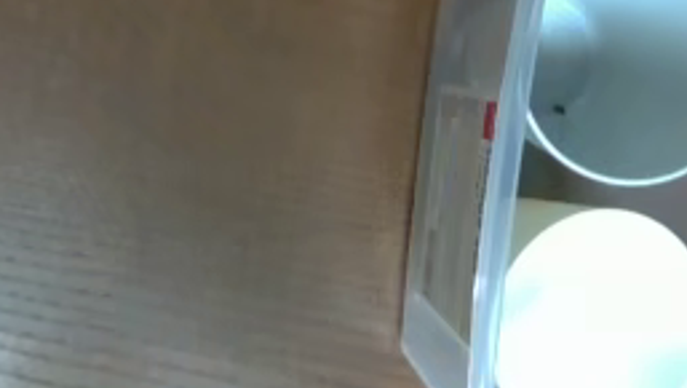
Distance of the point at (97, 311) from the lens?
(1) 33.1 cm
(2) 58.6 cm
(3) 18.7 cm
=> 1
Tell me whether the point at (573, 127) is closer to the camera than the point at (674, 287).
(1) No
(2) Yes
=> 1
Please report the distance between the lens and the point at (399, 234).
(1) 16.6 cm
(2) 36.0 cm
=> 2
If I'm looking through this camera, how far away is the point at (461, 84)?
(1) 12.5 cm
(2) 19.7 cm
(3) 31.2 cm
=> 3
